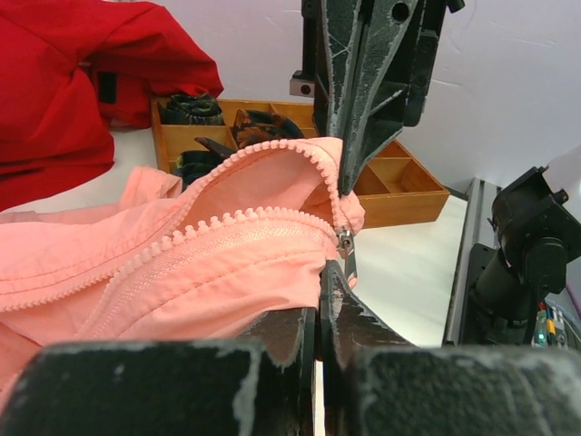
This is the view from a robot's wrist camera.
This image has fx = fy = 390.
<question>How far off is point (x=103, y=321) from whoever took this picture? Tell me briefly.</question>
<answer>Point (x=103, y=321) sits about 119 millimetres away.</answer>
<question>Estimate depth: point (x=138, y=124). Tell me briefly.</question>
<answer>The camera is 566 millimetres from point (x=138, y=124).</answer>
<question>Range to point (x=499, y=229)? Tell me briefly.</question>
<answer>Somewhere near 354 millimetres.</answer>
<question>Is point (x=213, y=47) or is point (x=14, y=233) the farther one from the camera? Tell me briefly.</question>
<answer>My answer is point (x=213, y=47).</answer>
